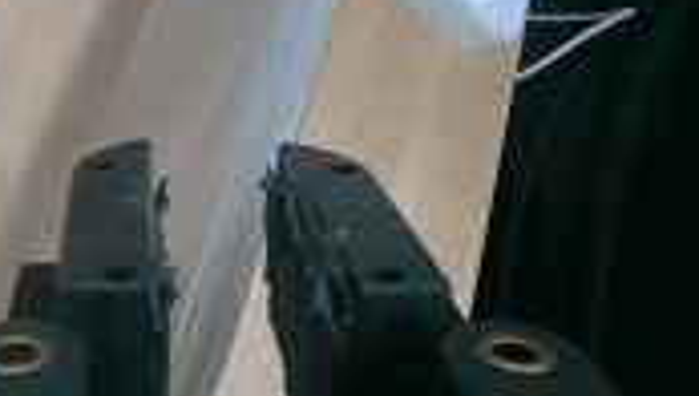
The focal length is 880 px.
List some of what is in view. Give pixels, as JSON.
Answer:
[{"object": "thin box wall", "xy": [208, 297]}]

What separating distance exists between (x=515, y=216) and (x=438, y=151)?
0.163 ft

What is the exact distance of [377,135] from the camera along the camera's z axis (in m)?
0.24

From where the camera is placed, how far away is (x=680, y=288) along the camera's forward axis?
0.855 ft

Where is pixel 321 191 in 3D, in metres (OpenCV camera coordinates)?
(-0.004, -0.001, 0.102)

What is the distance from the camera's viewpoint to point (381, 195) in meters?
0.10

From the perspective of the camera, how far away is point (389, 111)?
0.25m

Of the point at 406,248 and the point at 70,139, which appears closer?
the point at 406,248

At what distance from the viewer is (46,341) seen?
0.243ft

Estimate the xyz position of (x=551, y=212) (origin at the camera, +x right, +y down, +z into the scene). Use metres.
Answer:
(0.059, 0.005, 0.287)

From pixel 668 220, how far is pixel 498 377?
211 millimetres

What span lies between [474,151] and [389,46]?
0.125 ft

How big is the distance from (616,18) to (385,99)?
0.377 ft

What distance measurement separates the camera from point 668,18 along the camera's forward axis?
322 millimetres

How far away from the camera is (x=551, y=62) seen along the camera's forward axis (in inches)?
12.71

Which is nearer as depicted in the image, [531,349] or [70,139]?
[531,349]

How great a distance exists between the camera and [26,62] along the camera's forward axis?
0.21 meters
